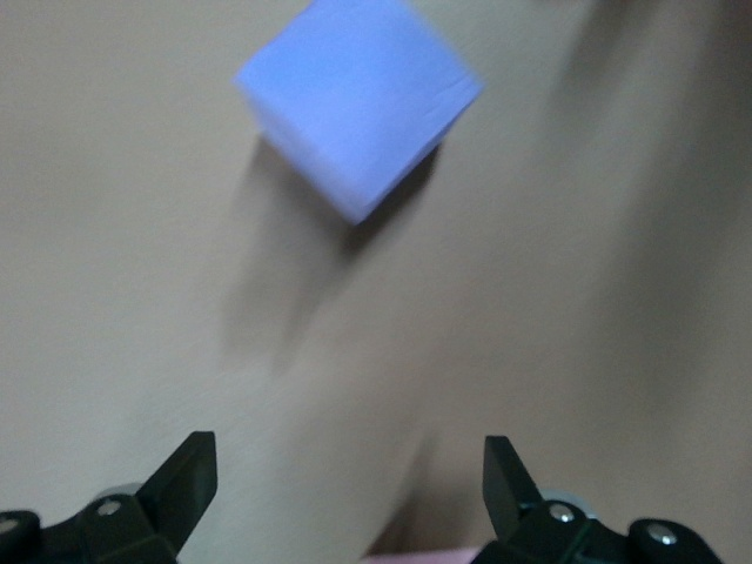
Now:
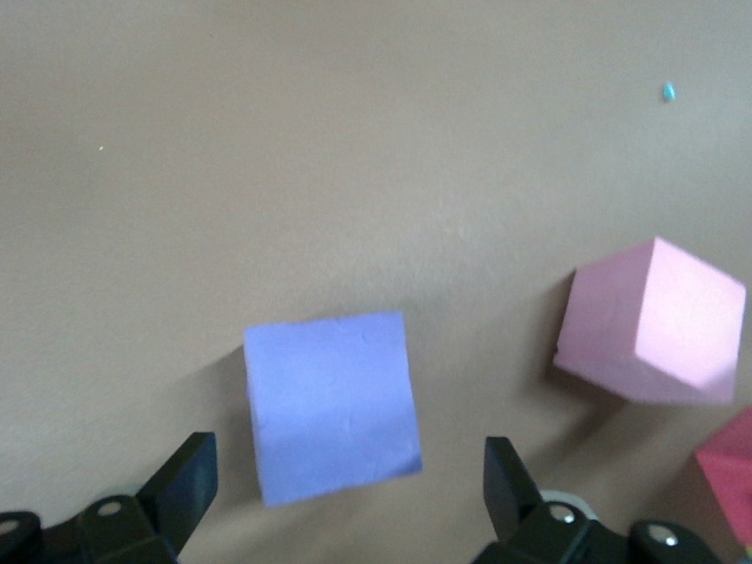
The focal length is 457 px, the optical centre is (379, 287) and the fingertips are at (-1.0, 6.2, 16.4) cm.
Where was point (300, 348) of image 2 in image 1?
[297, 54]
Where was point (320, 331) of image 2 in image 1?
[301, 29]
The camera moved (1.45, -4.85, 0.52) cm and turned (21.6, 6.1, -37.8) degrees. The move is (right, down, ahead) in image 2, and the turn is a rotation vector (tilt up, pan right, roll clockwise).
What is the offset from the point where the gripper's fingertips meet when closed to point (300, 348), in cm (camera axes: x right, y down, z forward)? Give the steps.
In image 1: (297, 54)
Lens distortion: small
Without the rotation = (297, 54) rotated by (-21.6, -6.1, 37.8) degrees = (354, 217)
Shift in y = 217 - 348 = -131 px
Pixels from centre = 217 - 287 = -70 px
Depth = (focal length * move down - pixels from centre * move ahead) / shift = (457 * (-4.85) - (-70) * 0.52) / (-131) = (-2216.45 - (-36.4)) / (-131) = -2180.05 / (-131) = 16.6 cm
Right of the camera = (x - centre x) * depth / focal length = (300 - 379) * 16.6 / 457 = -2.9 cm
Down from the camera = (y - centre y) * depth / focal length = (348 - 287) * 16.6 / 457 = 2.2 cm
From the fingertips = (right, down, depth) - fingertips = (-2.9, 2.2, 16.6) - (-1.0, 6.2, 16.4) = (-1.9, -4.0, 0.2) cm
Would closing now pinch that exact spot? no
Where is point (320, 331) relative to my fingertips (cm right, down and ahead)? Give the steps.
In image 1: (301, 29)
Lens distortion: small
Without the rotation = (301, 29) rotated by (-21.6, -6.1, 37.8) degrees = (370, 204)
Shift in y = 204 - 331 = -127 px
Pixels from centre = 204 - 287 = -83 px
Depth = (focal length * move down - pixels from centre * move ahead) / shift = (457 * (-4.85) - (-83) * 0.52) / (-127) = (-2216.45 - (-43.16)) / (-127) = -2173.29 / (-127) = 17.1 cm
Right of the camera = (x - centre x) * depth / focal length = (320 - 379) * 17.1 / 457 = -2.2 cm
Down from the camera = (y - centre y) * depth / focal length = (331 - 287) * 17.1 / 457 = 1.6 cm
From the fingertips = (right, down, depth) - fingertips = (-2.2, 1.6, 17.1) - (-1.0, 6.2, 16.4) = (-1.2, -4.6, 0.7) cm
Would closing now pinch that exact spot? no
